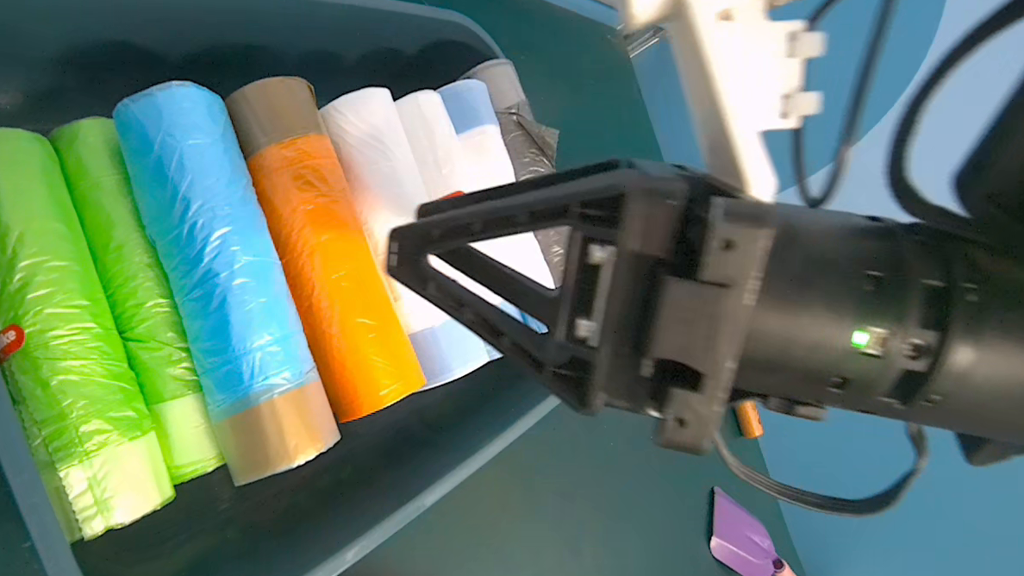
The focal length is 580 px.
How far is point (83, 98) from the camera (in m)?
0.277
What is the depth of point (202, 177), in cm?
21.9
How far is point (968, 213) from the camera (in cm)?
15.4
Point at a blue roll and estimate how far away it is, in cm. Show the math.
Location: (189, 174)
Edges: (158, 85), (288, 467)
Apparent size = √((288 - 158)² + (467 - 85)²) = 404 px
True size ≈ 14.3 cm
Distance from the camera = focal length · true size / apparent size = 580 · 14.3 / 404 = 20.5 cm
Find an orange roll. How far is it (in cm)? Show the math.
Location: (349, 317)
Edges: (256, 83), (384, 407)
Apparent size = √((384 - 256)² + (407 - 83)²) = 348 px
True size ≈ 14.1 cm
Distance from the camera = focal length · true size / apparent size = 580 · 14.1 / 348 = 23.5 cm
